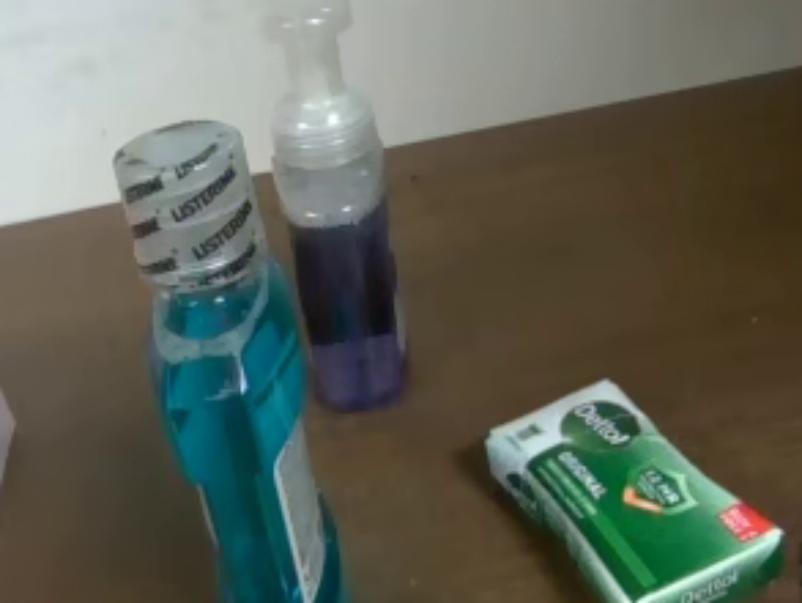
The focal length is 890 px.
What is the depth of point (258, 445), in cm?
21.8
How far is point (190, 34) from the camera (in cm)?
58.2
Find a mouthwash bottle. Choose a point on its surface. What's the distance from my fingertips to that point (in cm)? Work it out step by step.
Where the fingertips would meet: pixel (302, 570), depth ≈ 9.5 cm
Mouthwash bottle: pixel (231, 368), depth ≈ 21.2 cm
Ahead = object depth - fingertip depth = 21.2 - 9.5 = 11.7 cm
Right of the fingertips ≈ -1.7 cm
Down from the fingertips ≈ -0.5 cm
Total distance = sqrt(ahead^2 + right^2 + down^2) = sqrt(11.7^2 + (-1.7)^2 + (-0.5)^2) = 11.8 cm
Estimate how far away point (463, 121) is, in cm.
62.4
